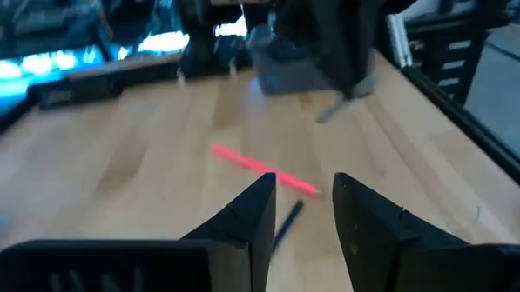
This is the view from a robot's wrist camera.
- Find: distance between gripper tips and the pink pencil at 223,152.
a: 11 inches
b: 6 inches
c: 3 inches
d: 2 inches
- a
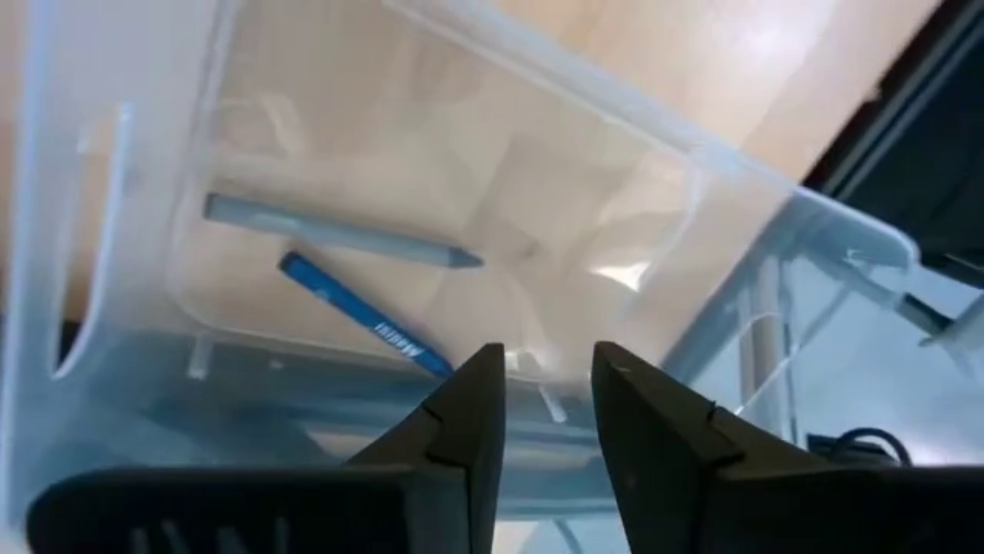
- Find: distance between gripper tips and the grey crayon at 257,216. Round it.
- 4 inches.
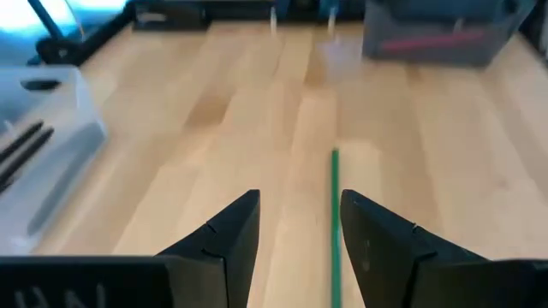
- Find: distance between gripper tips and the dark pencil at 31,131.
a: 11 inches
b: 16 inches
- b
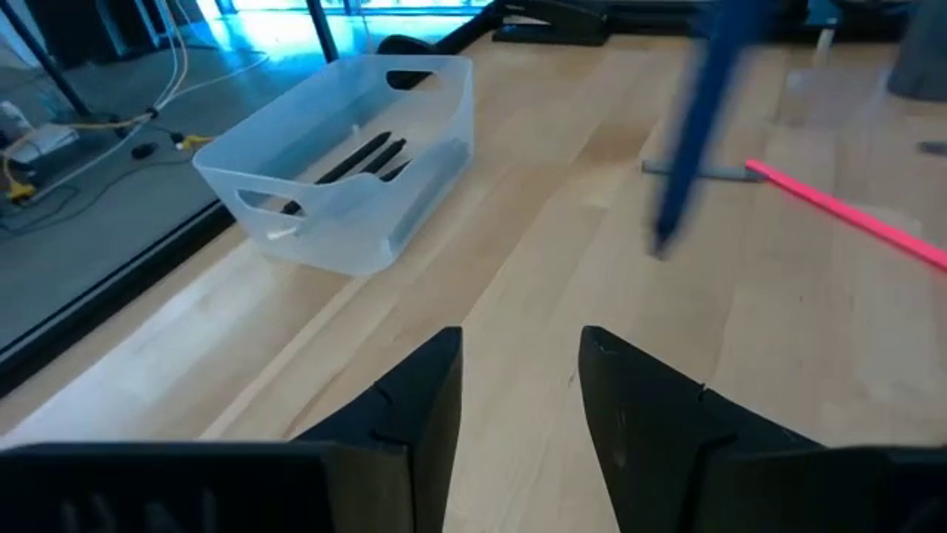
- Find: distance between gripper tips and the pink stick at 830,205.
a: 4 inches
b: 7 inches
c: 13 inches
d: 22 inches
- c
